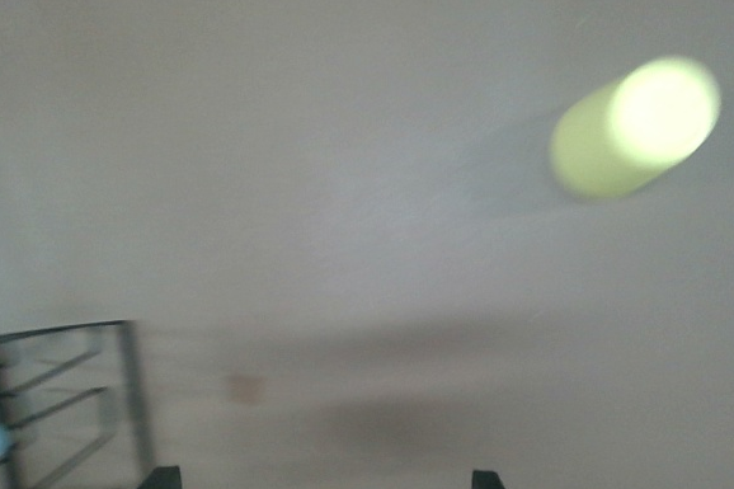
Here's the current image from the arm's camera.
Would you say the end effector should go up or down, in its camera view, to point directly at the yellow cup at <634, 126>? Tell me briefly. Direction: up.
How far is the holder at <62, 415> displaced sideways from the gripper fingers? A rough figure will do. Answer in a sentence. That's 244 mm left.
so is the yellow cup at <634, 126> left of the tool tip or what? no
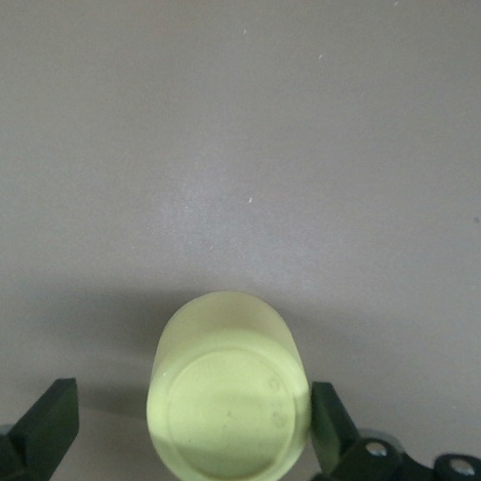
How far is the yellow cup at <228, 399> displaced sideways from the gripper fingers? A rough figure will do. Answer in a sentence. That's 12 mm right.
